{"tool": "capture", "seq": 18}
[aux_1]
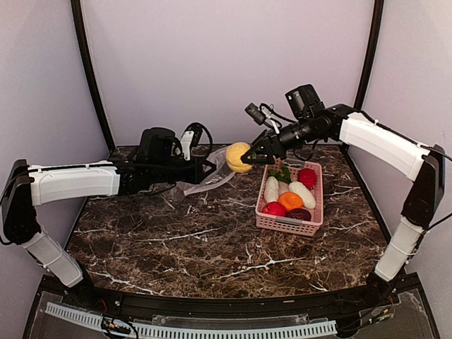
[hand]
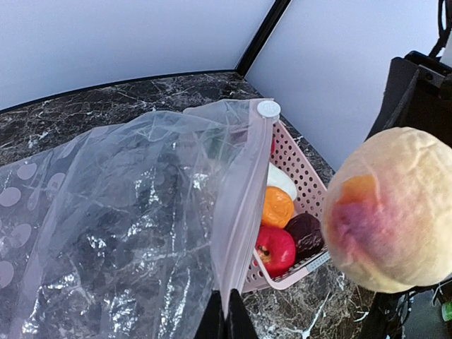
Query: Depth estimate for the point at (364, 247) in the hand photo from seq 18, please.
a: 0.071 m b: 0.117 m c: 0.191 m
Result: a
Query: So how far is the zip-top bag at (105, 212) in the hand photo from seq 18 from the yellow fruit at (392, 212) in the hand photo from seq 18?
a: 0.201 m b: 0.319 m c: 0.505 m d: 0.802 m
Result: b
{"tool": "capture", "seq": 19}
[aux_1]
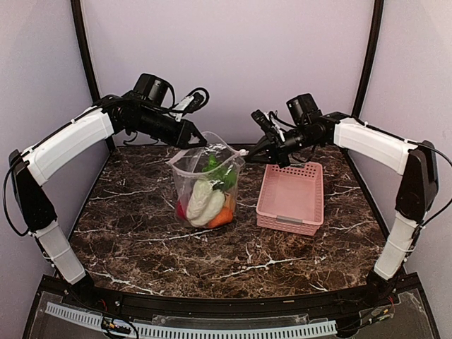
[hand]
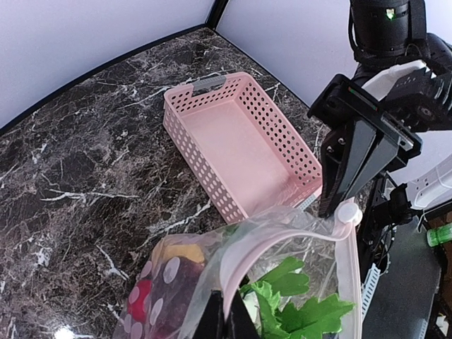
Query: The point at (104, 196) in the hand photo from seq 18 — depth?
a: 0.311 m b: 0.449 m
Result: a
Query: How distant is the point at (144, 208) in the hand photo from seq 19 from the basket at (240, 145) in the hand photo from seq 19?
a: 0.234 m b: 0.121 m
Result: a
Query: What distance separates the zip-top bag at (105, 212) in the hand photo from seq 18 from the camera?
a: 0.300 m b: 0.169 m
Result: a
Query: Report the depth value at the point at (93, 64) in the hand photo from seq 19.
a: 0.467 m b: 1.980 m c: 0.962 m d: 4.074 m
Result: a
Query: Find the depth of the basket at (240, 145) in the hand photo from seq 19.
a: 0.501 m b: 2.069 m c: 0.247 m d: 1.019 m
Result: a
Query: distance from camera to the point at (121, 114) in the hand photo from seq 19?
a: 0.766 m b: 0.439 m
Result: b
